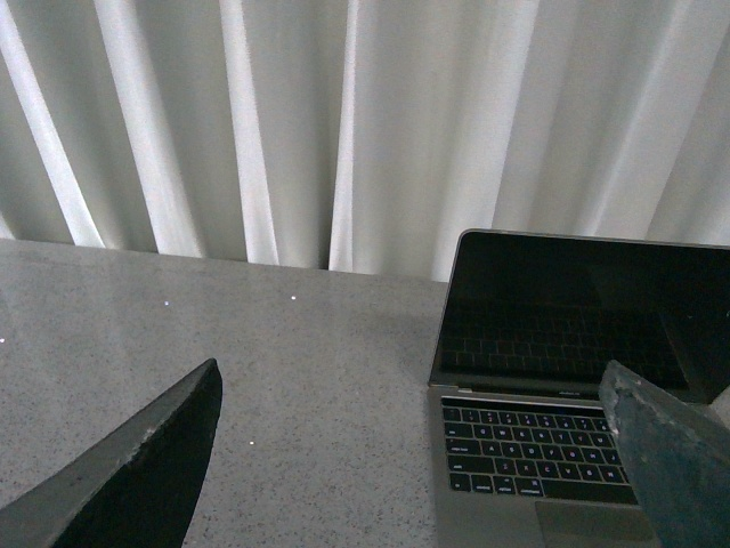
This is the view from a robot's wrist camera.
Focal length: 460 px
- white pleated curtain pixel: (286, 127)
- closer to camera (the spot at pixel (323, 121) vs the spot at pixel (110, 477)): spot at pixel (110, 477)
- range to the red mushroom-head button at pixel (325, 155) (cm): no red mushroom-head button in view
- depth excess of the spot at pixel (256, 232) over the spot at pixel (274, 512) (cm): 29.7
